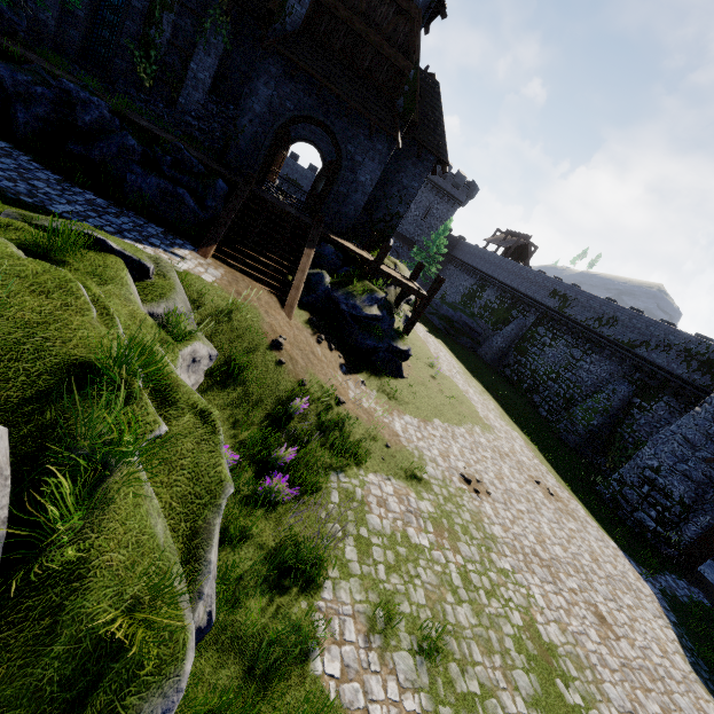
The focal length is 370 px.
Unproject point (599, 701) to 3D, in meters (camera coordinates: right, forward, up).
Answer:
(4.98, 7.41, -7.05)

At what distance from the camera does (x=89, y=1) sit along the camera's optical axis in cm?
1524

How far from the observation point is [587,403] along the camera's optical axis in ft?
86.0

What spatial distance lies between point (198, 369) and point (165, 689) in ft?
17.8

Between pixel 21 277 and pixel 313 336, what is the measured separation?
27.5 feet

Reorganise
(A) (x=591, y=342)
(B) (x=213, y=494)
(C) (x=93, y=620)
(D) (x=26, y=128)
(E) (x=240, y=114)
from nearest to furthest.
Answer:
(C) (x=93, y=620), (B) (x=213, y=494), (D) (x=26, y=128), (E) (x=240, y=114), (A) (x=591, y=342)

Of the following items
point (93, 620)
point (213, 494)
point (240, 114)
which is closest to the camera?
point (93, 620)

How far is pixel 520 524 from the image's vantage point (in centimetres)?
1197

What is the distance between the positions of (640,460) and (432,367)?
12.0m

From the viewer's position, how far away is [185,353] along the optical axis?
23.4ft

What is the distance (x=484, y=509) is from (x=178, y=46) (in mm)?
22419

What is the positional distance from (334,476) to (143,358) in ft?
18.9

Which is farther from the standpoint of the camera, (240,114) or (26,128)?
(240,114)

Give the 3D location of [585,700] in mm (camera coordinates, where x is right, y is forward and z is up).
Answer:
(4561, 7234, -6863)

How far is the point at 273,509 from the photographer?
7176 mm

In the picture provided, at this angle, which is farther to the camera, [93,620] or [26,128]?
[26,128]

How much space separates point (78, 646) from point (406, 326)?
52.1 feet

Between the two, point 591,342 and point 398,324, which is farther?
point 591,342

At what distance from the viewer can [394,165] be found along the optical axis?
64.3ft

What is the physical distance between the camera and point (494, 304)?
4300cm

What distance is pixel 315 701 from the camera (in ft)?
15.9

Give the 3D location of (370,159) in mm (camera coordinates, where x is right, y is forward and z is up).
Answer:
(635, 16577, 8884)

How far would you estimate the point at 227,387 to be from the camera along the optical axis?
8647mm
